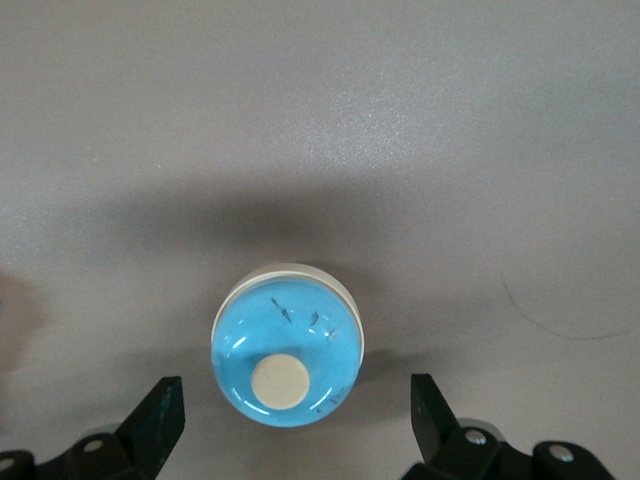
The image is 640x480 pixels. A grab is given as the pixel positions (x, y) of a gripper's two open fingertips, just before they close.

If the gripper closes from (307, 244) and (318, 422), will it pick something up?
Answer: Yes

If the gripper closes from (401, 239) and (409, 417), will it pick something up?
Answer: No

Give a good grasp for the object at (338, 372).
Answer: [[195, 317], [382, 353]]

